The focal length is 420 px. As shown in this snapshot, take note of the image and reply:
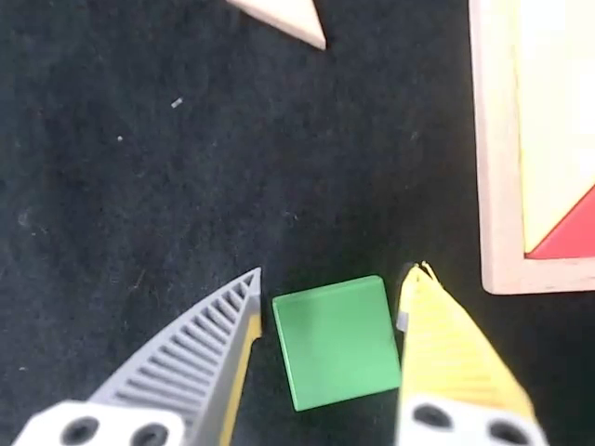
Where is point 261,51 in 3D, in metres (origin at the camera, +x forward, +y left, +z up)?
(0.133, 0.008, 0.052)

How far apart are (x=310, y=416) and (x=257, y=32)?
12.6 centimetres

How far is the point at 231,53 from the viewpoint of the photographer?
5.26 inches

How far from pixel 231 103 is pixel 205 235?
43 millimetres

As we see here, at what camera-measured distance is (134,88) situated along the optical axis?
13.6 cm

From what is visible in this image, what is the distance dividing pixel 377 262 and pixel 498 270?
37 mm

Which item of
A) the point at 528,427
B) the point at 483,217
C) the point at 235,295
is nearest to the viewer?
the point at 528,427

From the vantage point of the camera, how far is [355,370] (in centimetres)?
12.9

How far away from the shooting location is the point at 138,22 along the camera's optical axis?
0.134 meters

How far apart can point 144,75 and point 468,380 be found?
4.85 inches

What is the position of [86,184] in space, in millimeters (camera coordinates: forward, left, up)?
(139, 65, 11)

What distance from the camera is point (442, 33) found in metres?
0.131

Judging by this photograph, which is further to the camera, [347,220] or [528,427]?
[347,220]

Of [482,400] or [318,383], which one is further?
[318,383]

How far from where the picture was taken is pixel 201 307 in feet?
0.351

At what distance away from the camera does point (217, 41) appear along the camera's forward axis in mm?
133

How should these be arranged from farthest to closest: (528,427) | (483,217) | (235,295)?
1. (483,217)
2. (235,295)
3. (528,427)

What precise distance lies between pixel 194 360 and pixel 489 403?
0.192ft

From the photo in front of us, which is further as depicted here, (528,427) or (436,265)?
(436,265)

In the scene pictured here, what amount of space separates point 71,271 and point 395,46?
12.7 centimetres

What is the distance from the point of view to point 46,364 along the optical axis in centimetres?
14.4

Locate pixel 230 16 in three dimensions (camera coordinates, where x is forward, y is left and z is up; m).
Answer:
(0.132, 0.018, 0.063)

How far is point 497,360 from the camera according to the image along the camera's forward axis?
0.288ft
